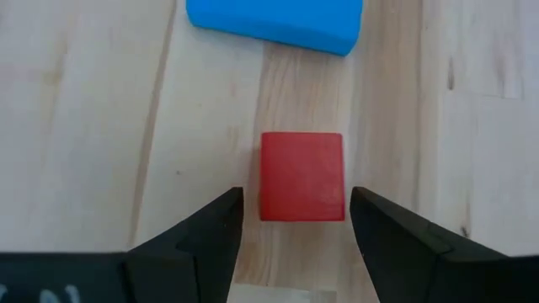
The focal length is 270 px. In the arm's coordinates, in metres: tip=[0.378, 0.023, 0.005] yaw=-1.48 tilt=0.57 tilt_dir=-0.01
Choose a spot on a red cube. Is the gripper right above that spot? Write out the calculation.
Red cube: pixel (302, 176)
Going straight down, the gripper lands at: (300, 200)
Offset right in the picture ≈ -0.001 m
Offset up in the picture ≈ 0.007 m
Picture right, in the arm's axes = (cos(yaw), sin(yaw)) = (cos(-1.48), sin(-1.48)) = (0.091, -0.996)
Picture up, in the arm's axes = (-sin(yaw), cos(yaw)) = (0.996, 0.091)
Move = offset right · picture right + offset up · picture up = -0.001 · (0.091, -0.996) + 0.007 · (0.996, 0.091) = (0.007, 0.002) m
Goal = tip + move = (0.378, 0.023) + (0.007, 0.002) = (0.385, 0.025) m
Length of the move = √(0.007² + 0.002²) = 0.007 m
Lined up (within 0.02 m)? 0.007 < 0.02, so yes
